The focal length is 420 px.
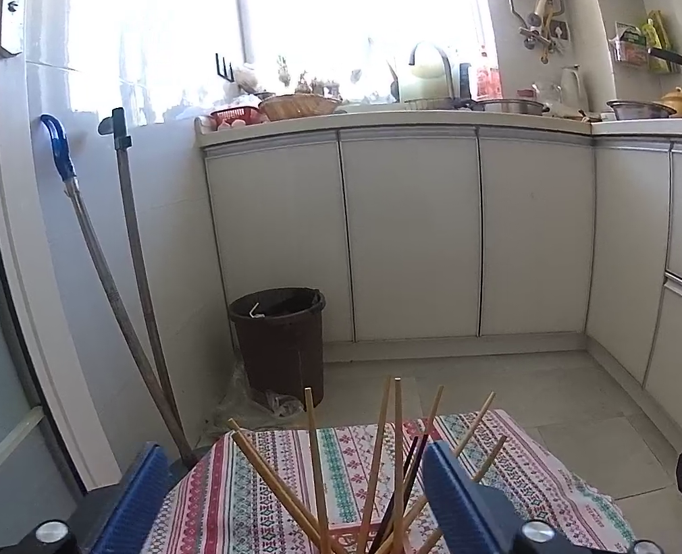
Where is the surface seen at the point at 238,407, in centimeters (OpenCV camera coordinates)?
(-25.8, 32.9, 99.7)

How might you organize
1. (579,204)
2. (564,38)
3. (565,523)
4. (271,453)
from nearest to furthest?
(565,523), (271,453), (579,204), (564,38)

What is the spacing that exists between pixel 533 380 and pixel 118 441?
1.105 meters

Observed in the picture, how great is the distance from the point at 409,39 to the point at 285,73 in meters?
0.547

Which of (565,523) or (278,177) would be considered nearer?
(565,523)

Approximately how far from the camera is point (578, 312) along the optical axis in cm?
121.6

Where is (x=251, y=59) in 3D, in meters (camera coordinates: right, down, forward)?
(-0.365, -0.984, 1.650)

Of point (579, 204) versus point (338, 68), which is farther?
point (338, 68)

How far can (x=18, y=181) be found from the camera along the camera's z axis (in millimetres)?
320

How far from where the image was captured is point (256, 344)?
3.289ft

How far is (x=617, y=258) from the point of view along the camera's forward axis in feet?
3.345

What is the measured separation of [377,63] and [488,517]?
1814 mm

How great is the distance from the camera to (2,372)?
0.294 metres

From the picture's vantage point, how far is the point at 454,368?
124.6 centimetres

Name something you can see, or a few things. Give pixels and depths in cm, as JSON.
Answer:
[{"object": "brown ribbed plastic bin", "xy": [281, 341], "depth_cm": 98.8}]

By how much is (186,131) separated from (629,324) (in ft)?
4.349

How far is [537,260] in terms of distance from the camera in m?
1.181

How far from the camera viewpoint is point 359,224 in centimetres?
118.0
